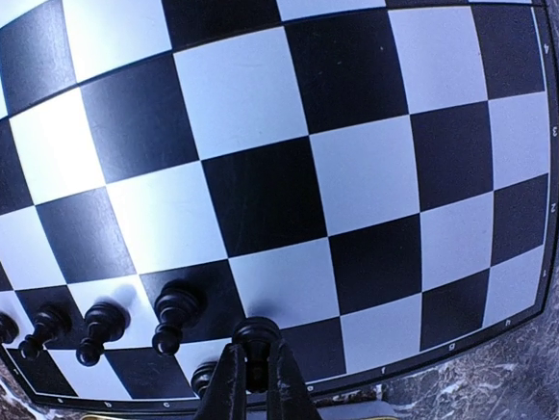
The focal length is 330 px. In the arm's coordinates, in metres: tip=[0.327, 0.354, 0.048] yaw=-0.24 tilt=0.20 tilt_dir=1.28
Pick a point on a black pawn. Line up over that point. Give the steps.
Black pawn: pixel (50, 323)
Where the gripper would land: (256, 357)
Gap right in the image ~ -0.080 m
Gap up in the image ~ -0.002 m
Image right, in the arm's axes = (cos(yaw), sin(yaw)) = (cos(-0.24), sin(-0.24)) = (0.971, -0.238)
Image up, in the arm's axes = (-sin(yaw), cos(yaw)) = (0.238, 0.971)
Move = gap right * image right + gap up * image up = -0.080 * (0.971, -0.238) + (-0.002) * (0.238, 0.971) = (-0.078, 0.017) m
Goal = tip + move = (0.327, 0.354) + (-0.078, 0.017) = (0.249, 0.371) m
Length of the move = sqrt((-0.078)**2 + 0.017**2) = 0.080 m
Already lined up (within 0.02 m)? 0.080 >= 0.02, so no
